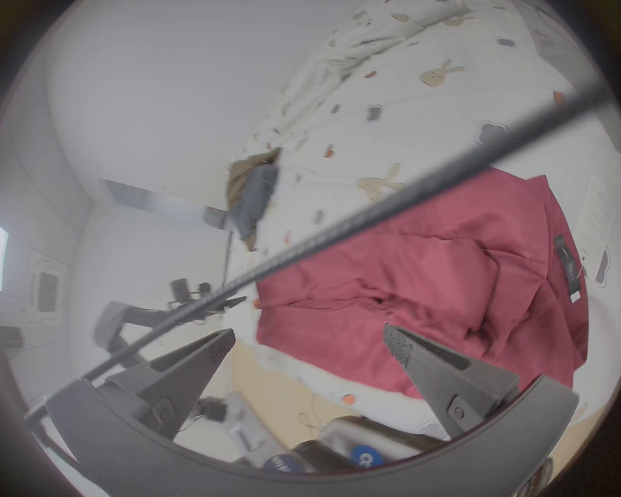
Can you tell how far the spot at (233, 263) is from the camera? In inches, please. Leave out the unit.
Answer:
40.2
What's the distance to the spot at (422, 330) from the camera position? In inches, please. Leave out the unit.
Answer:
4.8
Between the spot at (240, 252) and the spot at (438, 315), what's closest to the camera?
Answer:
spot at (438, 315)
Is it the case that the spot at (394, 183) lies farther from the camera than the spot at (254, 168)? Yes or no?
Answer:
No.
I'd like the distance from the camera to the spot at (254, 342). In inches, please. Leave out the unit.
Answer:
21.6
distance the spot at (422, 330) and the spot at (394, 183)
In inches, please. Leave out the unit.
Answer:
7.9
